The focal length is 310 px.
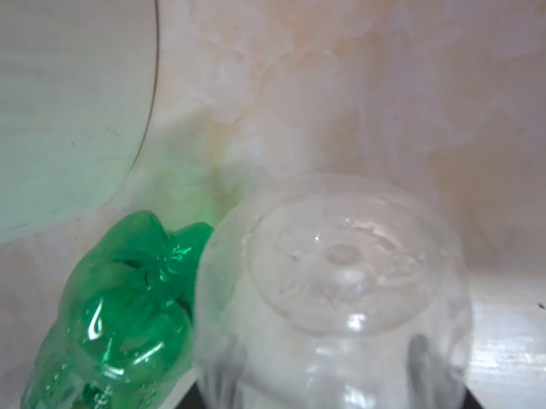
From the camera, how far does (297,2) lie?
11.1 centimetres

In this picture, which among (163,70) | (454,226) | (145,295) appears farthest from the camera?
(163,70)

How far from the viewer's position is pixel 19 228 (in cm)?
17.0

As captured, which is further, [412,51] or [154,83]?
[154,83]

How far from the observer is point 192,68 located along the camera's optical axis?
5.71 inches

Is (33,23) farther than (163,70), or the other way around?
(163,70)

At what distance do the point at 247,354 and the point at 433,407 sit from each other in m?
0.047

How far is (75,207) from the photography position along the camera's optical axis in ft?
0.613

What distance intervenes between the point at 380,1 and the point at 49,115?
0.126 metres

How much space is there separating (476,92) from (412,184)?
3.5cm

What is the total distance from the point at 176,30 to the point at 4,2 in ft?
0.189

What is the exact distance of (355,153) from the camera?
0.113 m

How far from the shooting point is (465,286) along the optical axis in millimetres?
102

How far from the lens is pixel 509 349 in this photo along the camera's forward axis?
0.331ft

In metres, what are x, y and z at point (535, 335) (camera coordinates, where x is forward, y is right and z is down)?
(0.095, 0.089, 0.042)

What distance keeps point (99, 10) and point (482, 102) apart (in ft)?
0.470

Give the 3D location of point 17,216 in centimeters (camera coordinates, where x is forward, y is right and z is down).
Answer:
(15.7, -10.9, 0.4)

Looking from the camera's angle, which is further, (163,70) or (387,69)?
(163,70)

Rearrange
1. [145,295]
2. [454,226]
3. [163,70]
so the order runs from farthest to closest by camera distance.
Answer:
[163,70] → [145,295] → [454,226]

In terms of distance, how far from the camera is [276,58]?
0.121 meters

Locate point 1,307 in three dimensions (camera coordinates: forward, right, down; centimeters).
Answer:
(32.0, -22.8, 8.0)

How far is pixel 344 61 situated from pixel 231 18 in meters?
0.053

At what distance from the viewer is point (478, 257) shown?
0.324ft
